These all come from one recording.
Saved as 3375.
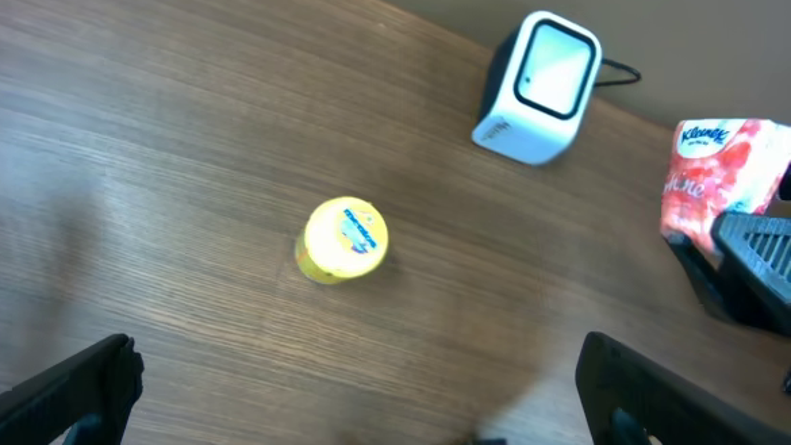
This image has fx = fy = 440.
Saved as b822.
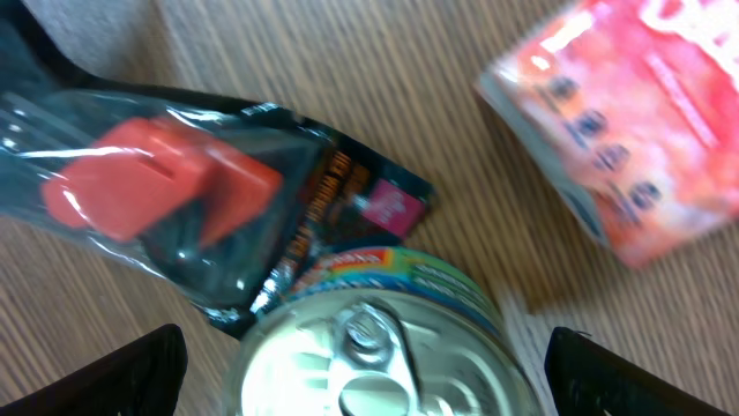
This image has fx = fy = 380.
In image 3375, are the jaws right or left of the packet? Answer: left
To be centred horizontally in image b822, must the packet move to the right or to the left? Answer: right
